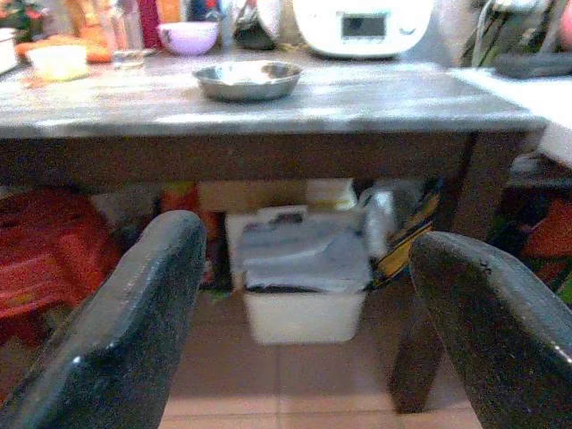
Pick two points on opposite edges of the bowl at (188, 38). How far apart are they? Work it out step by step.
Physical span ≈ 12.7 cm
Edges: (160, 38), (216, 38)
Span in pixels = 216 - 160 = 56 px
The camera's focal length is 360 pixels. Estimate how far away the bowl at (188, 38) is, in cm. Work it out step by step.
Distance = focal length × physical span / span in pixels = 360 × 12.7 / 56 = 81.6 cm
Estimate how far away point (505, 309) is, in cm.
6.5
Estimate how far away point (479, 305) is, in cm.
7.3
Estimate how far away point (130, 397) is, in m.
0.060
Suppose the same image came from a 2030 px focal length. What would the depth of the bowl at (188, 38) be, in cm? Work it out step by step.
Distance = focal length × physical span / span in pixels = 2030 × 12.7 / 56 = 460.4 cm
